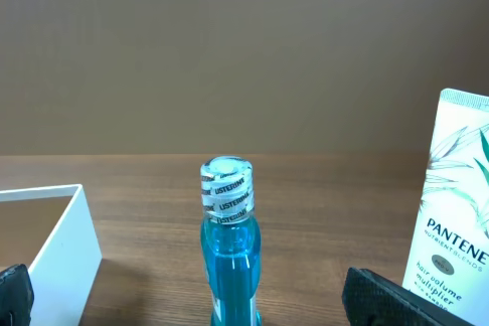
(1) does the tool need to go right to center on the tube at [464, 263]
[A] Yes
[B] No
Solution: A
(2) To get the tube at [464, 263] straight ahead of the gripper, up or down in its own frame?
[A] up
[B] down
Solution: B
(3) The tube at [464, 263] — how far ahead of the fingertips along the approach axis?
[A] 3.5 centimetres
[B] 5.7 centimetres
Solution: B
